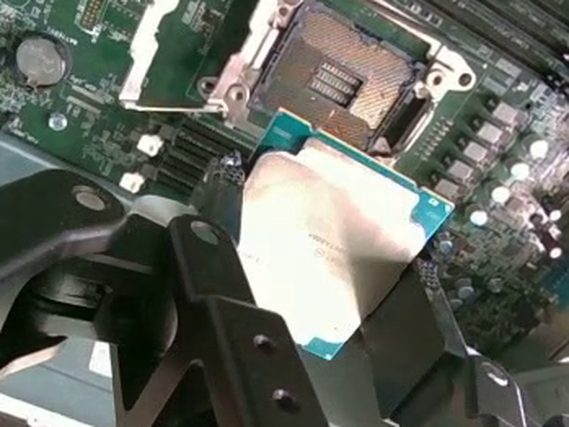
farther from viewpoint pixel (357, 140) vs pixel (227, 286) ... pixel (357, 140)
greater camera distance (pixel (277, 354), pixel (43, 374)) ... pixel (43, 374)
3D distance between pixel (227, 286) and pixel (362, 170) (centimeters) ... 5.6
pixel (362, 170) depth value (centimeters) ... 14.6
depth of pixel (468, 362) (centimeters) ... 12.5
range to pixel (147, 23) (centimeters) ... 21.6
distance between pixel (147, 23) and pixel (468, 362) (centimeters) ... 15.2
